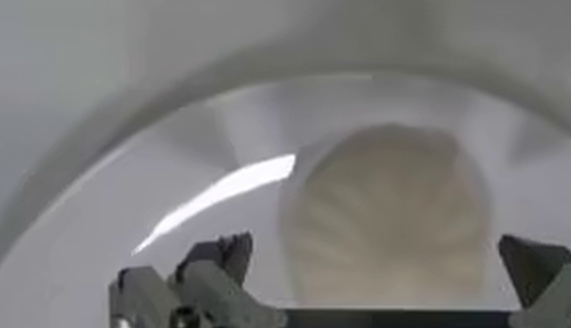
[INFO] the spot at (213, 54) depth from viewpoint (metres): 0.281
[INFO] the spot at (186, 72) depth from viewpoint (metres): 0.280
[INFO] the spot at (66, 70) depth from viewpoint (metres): 0.280
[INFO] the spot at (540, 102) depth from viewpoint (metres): 0.283
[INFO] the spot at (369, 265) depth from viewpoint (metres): 0.275
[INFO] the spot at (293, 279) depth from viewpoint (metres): 0.274
